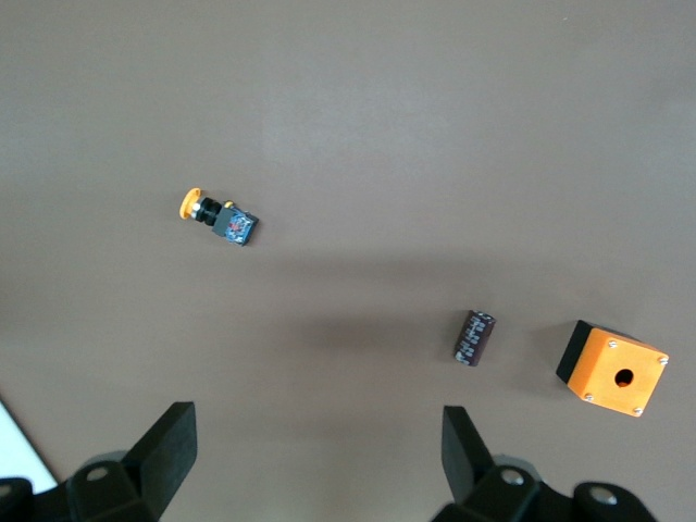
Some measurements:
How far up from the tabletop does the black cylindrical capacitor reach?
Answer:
1.1 inches
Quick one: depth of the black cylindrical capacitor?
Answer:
19.3 inches
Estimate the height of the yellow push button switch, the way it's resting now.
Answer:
2.4 inches
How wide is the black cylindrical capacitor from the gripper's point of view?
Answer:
1.3 inches
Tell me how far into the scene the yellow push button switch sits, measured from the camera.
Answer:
17.9 inches
